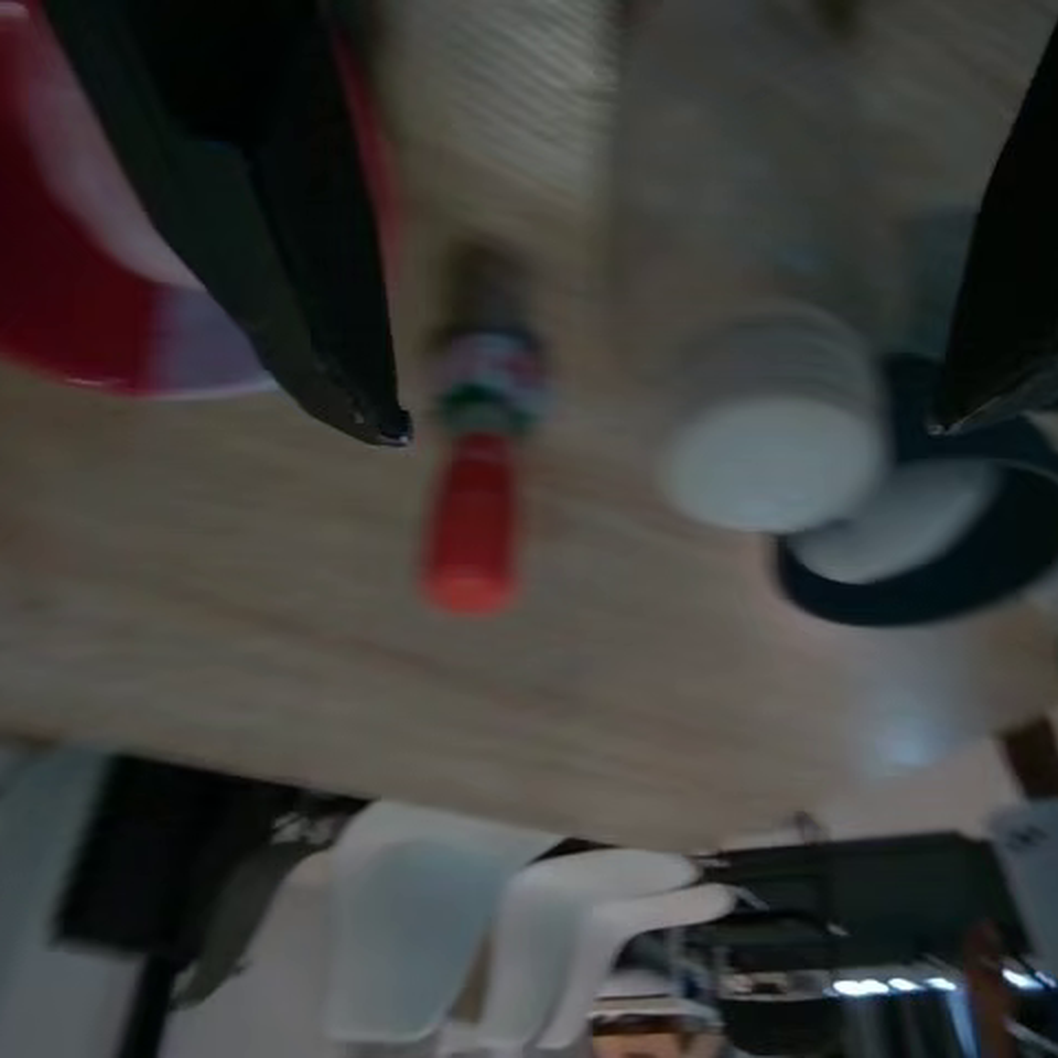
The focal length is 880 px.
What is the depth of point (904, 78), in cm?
20.7
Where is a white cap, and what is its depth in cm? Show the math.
Pixel: (776, 446)
Edges: (774, 314), (774, 532)
Span in pixels = 532 - 314 = 218 px
Physical span ≈ 4.2 cm
Distance from the camera = focal length * physical span / span in pixels = 880 * 4.2 / 218 = 17.0 cm
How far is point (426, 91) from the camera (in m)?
0.218
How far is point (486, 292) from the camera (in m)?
0.273
